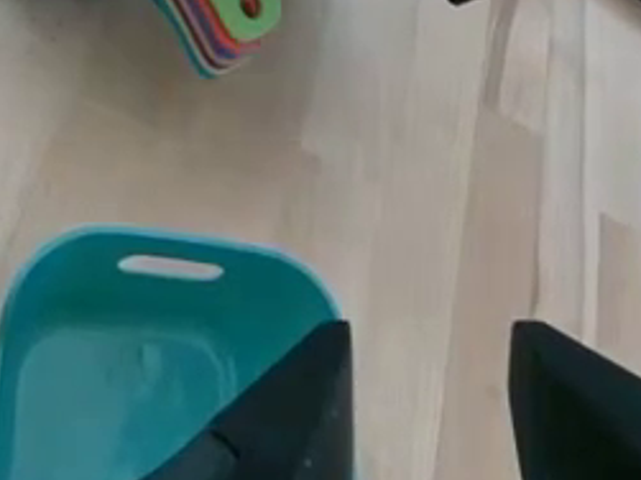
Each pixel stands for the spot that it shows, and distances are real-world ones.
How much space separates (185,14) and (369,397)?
165 millimetres

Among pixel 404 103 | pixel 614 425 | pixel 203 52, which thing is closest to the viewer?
pixel 614 425

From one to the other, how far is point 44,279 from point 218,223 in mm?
95

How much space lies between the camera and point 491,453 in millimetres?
361

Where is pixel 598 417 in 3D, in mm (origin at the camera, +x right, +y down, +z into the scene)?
(27, 17, 79)

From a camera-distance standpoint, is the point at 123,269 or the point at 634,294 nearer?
the point at 123,269

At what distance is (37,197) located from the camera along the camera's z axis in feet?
0.956

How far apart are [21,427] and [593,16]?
0.425 metres

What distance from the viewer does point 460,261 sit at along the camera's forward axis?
0.389 meters

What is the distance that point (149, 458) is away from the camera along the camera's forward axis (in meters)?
0.281

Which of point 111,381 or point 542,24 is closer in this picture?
point 111,381

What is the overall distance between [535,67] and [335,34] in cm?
13.9

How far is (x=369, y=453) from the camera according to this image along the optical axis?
329 mm

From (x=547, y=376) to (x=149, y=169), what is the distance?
0.247 meters

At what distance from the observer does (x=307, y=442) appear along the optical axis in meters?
0.072

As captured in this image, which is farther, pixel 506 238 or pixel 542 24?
pixel 542 24

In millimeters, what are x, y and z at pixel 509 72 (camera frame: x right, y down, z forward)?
(107, -94, 456)

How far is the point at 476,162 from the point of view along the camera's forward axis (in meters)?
0.417

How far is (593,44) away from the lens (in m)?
0.509

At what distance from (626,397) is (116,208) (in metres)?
0.249

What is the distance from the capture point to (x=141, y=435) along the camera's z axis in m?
0.282

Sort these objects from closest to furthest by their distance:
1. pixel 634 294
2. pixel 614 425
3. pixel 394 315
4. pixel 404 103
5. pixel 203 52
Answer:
pixel 614 425 → pixel 203 52 → pixel 394 315 → pixel 404 103 → pixel 634 294

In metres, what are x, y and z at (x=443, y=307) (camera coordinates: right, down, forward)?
(0.057, 0.031, 0.374)
